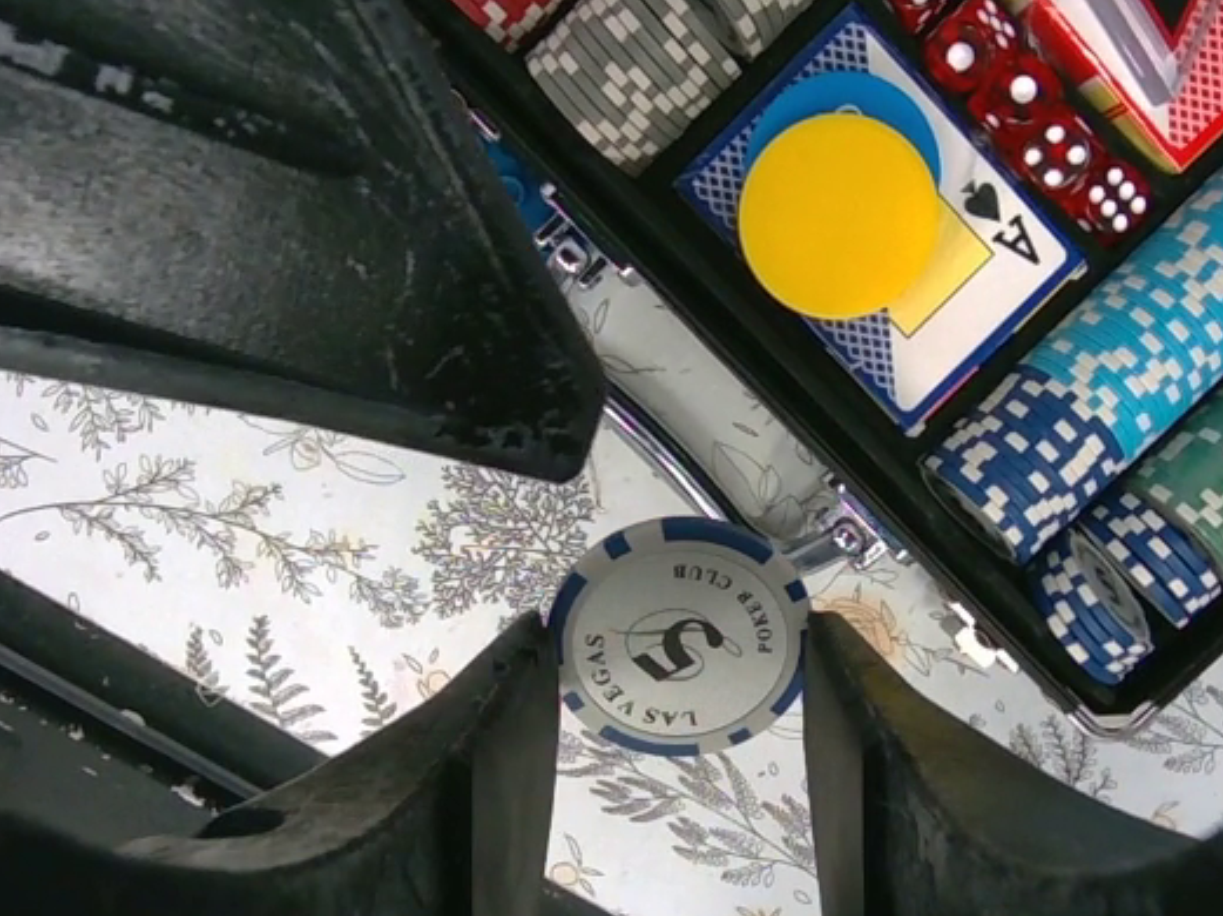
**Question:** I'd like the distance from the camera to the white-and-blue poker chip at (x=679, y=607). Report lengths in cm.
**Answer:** I'd estimate 14.7 centimeters.

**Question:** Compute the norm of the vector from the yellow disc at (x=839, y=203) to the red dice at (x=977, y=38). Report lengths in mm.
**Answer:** approx 57 millimeters

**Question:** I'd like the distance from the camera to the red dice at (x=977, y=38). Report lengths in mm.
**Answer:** Roughly 257 millimeters from the viewpoint.

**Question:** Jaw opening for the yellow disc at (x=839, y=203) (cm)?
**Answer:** About 5.0 centimeters, judging by the image.

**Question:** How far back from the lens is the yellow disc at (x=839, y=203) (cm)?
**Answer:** That's 25.1 centimeters.

